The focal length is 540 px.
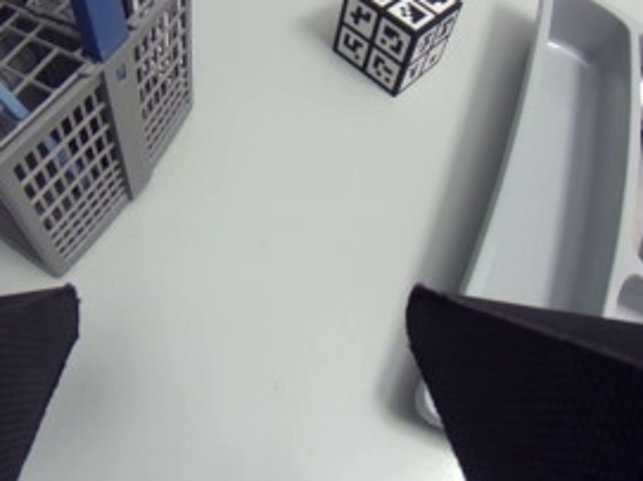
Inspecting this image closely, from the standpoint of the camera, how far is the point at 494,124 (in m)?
0.373

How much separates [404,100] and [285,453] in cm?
24.5

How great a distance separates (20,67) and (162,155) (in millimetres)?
126

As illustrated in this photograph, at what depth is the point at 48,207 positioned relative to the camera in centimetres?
22.2

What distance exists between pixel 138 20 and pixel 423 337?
0.181m

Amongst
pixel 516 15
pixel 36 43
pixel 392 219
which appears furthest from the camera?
pixel 516 15

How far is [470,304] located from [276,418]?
0.650 ft

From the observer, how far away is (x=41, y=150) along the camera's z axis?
19.9cm

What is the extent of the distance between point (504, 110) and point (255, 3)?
210mm

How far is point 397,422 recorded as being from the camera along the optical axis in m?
0.272

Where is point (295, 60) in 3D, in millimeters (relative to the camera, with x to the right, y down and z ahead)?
(-17, -128, 371)

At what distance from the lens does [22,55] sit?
19.5cm

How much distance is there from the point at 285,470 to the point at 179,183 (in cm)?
17.5

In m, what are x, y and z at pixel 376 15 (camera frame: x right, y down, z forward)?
(0.038, -0.144, 0.327)

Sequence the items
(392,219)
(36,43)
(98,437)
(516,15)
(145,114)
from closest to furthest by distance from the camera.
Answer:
1. (36,43)
2. (98,437)
3. (145,114)
4. (392,219)
5. (516,15)

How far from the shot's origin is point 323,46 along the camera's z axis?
38.0 cm

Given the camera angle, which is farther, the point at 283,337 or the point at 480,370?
the point at 283,337

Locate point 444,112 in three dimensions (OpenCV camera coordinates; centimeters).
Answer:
(8.9, -8.8, 37.0)

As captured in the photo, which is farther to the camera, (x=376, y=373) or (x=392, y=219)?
(x=392, y=219)

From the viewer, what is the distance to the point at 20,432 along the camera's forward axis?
7.3 cm

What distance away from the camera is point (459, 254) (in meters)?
0.322

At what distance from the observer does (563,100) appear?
397 mm

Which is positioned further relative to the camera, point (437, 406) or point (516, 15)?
point (516, 15)
